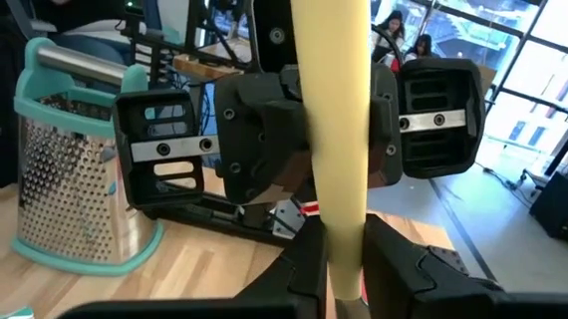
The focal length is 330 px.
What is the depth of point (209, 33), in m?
1.631
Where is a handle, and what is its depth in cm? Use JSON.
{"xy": [78, 64], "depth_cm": 32.8}
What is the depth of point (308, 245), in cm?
8.1
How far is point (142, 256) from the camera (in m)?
0.423
